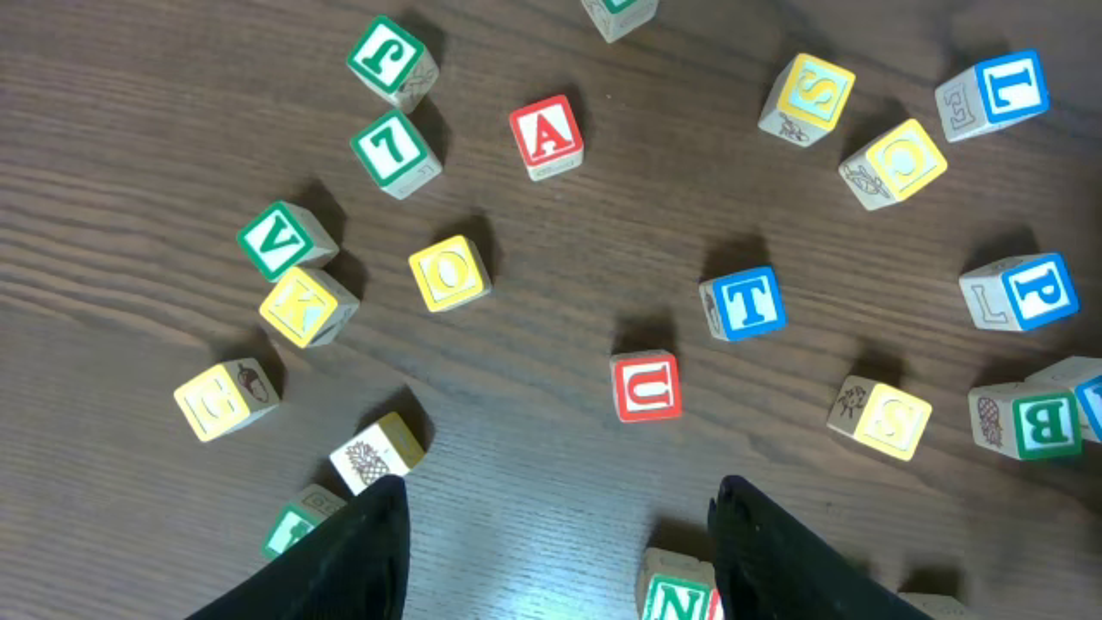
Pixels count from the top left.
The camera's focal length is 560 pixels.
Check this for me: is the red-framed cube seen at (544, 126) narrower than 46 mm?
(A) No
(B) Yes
B

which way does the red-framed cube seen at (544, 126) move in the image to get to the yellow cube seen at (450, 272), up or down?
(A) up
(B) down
B

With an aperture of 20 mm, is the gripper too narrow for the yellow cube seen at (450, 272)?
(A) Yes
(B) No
A

